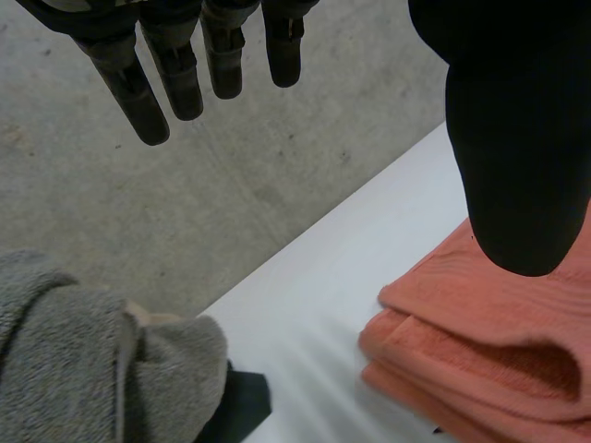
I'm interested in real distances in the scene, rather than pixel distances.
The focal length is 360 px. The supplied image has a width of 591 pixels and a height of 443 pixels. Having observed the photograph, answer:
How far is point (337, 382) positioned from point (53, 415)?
0.198 meters

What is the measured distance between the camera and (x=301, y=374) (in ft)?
1.104

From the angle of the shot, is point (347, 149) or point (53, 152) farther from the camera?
point (347, 149)

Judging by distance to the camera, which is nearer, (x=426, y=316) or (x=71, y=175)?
(x=426, y=316)

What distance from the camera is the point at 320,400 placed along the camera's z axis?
11.54 inches

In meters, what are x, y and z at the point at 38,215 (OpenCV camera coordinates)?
(-0.411, -0.015, 0.572)

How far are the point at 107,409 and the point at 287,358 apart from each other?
19.6 cm

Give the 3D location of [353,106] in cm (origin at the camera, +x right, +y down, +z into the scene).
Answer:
(11.7, -24.5, 74.9)

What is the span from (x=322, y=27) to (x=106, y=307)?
67.5 centimetres

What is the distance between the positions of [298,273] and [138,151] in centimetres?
34.4

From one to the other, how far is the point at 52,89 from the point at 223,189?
0.309 metres

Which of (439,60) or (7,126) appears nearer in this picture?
(7,126)

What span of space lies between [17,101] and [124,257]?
287 millimetres

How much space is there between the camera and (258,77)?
2.220 ft

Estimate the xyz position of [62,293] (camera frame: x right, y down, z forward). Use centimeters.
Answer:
(-15.9, 4.7, 24.4)

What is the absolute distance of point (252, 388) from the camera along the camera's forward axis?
32.4 cm

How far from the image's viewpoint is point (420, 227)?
17.48 inches

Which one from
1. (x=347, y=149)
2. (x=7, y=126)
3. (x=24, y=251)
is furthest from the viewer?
(x=347, y=149)

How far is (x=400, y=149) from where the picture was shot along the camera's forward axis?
795mm

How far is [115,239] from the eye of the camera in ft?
2.010

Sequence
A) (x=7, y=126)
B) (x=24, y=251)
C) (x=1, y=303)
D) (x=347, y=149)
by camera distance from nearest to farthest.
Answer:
(x=1, y=303) → (x=24, y=251) → (x=7, y=126) → (x=347, y=149)

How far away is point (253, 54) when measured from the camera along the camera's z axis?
2.201 ft

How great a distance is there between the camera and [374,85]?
76.2 cm
